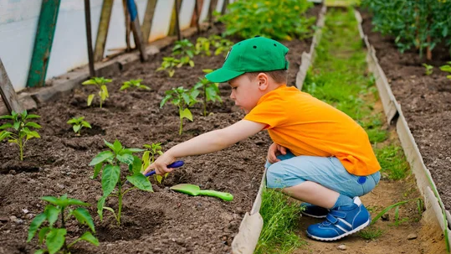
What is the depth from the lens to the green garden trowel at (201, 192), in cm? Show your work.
Edge pixels: (173, 185), (232, 200)
Physical size parallel to the image plane ≈ 32.3 cm
Size in the image = √((232 - 173)² + (200 - 185)²) = 61 px
Focal length ≈ 600 px
Distance = focal length × physical size / size in the image = 600 × 32.3 / 61 = 317.7 cm
